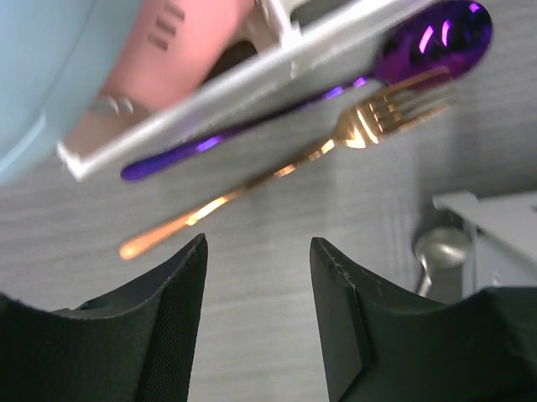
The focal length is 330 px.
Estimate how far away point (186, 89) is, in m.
0.14
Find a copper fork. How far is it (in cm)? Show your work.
Pixel: (396, 108)
Edges: (122, 245), (450, 81)
Size in pixels = √((450 − 122)² + (245 − 81)²) = 367 px
True size ≈ 21.5 cm
Distance from the camera = focal length × true size / size in pixels = 330 × 21.5 / 367 = 19.3 cm
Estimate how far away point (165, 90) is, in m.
0.13
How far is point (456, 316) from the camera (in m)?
0.04
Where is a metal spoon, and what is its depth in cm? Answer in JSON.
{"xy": [442, 249], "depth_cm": 19.0}
